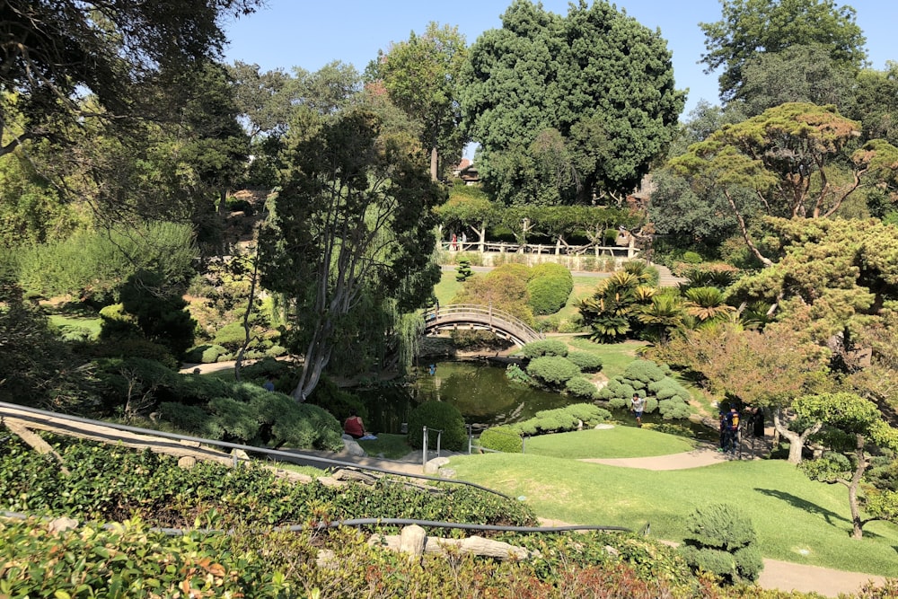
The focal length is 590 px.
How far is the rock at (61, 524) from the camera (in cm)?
432.0
